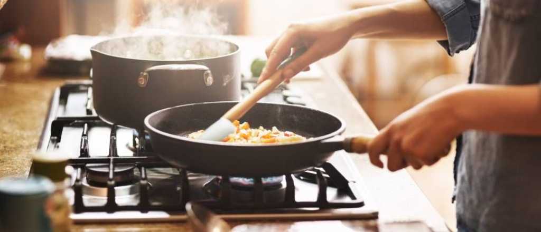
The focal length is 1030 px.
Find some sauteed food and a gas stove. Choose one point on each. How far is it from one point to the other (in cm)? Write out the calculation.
Sauteed food: at (255, 135), depth ≈ 153.5 cm
Gas stove: at (167, 189), depth ≈ 147.8 cm
Offset across the image ≈ 14.8 cm
Depth offset = 153.5 - 147.8 = 5.7 cm
Distance = sqrt(offset across the image^2 + depth offset^2) = sqrt(14.8^2 + 5.7^2) = 15.9 cm
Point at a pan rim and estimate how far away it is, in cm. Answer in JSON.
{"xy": [234, 144], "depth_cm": 135.6}
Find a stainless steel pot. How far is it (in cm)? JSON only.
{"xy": [160, 75], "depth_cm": 156.5}
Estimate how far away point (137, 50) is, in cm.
177.0
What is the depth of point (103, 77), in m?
1.61
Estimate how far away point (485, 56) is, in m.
1.40
